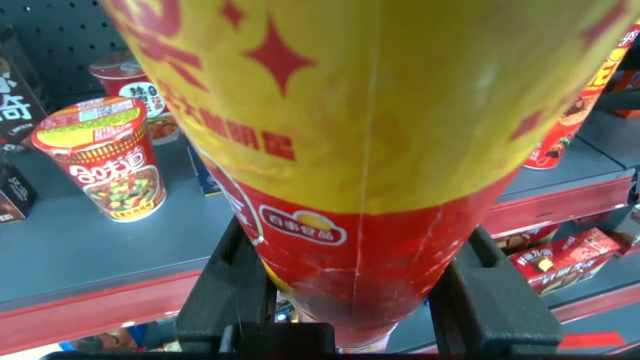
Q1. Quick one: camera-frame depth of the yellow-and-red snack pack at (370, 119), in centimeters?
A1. The depth is 3.5 centimeters.

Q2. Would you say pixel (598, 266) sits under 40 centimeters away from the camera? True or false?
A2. False

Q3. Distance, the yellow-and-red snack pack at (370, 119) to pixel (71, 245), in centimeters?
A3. They're about 38.6 centimeters apart.

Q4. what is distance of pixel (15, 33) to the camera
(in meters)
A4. It's 0.384 meters away.

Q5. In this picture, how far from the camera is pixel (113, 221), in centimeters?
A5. Estimated at 34.4 centimeters.

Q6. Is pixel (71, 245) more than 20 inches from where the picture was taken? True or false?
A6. False

